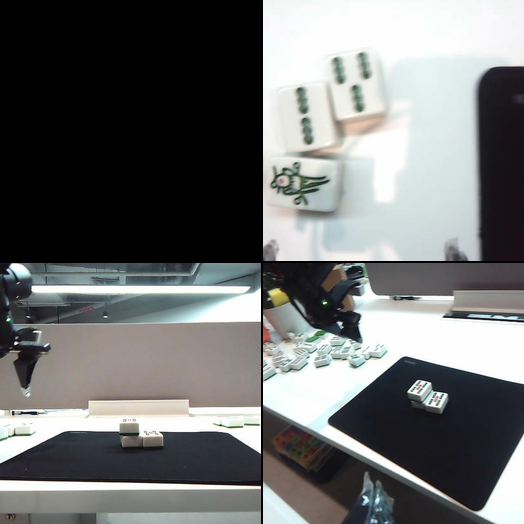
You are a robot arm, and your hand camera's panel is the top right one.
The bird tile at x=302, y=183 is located 9.8 centimetres from the end effector's fingertips.
